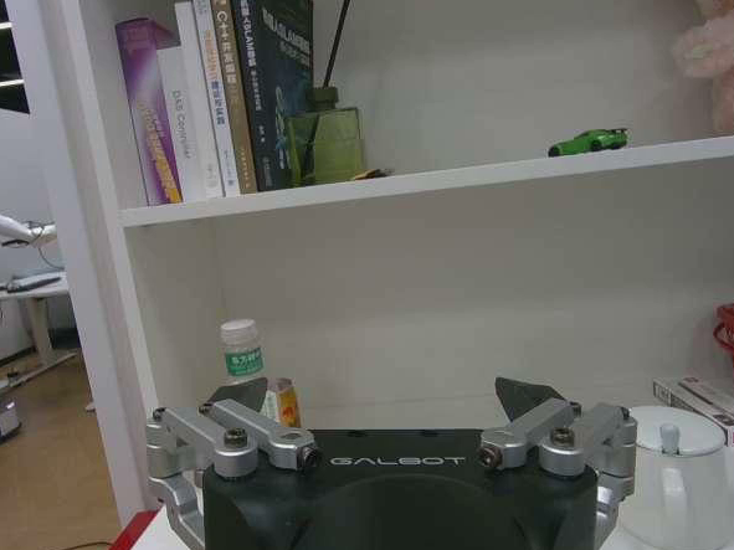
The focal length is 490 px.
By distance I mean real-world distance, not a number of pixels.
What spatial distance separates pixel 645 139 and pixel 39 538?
86.64 inches

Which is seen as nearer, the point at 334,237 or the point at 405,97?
the point at 405,97

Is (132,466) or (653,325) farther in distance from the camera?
(132,466)

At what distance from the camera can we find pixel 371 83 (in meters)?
0.694

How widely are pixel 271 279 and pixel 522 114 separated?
44.0 cm

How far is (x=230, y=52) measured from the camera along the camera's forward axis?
51.9 cm

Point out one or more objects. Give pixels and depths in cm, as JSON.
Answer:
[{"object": "tiny green toy car", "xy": [588, 142], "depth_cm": 51.2}]

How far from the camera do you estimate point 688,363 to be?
731 mm

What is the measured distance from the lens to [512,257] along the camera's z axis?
72.3cm

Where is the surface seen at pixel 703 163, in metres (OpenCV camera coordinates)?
(0.466, -0.155, 0.679)

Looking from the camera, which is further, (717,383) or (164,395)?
(717,383)

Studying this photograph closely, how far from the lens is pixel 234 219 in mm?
744

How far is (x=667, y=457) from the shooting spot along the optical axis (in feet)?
1.340

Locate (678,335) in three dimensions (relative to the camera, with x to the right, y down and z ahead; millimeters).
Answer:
(461, 90, 726)

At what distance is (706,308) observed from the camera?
0.716m

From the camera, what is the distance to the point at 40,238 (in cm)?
262.3

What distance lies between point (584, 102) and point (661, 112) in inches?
4.09

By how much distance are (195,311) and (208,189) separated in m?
0.192
